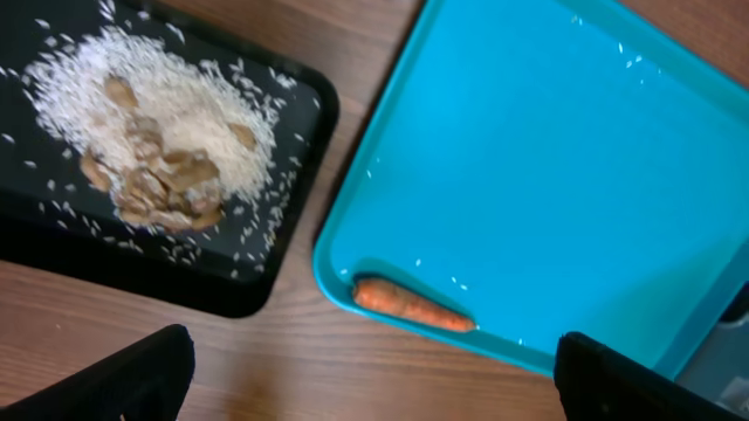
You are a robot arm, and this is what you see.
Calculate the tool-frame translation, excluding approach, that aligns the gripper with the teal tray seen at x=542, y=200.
146 millimeters to the right; 64 millimeters down
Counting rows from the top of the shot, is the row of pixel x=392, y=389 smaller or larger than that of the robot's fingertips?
Larger
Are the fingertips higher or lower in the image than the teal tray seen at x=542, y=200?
Lower
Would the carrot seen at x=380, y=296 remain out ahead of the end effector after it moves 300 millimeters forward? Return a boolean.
False
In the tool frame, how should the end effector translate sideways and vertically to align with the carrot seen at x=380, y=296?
5 millimeters to the right; 126 millimeters down
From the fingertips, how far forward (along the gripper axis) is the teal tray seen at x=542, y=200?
231 millimeters
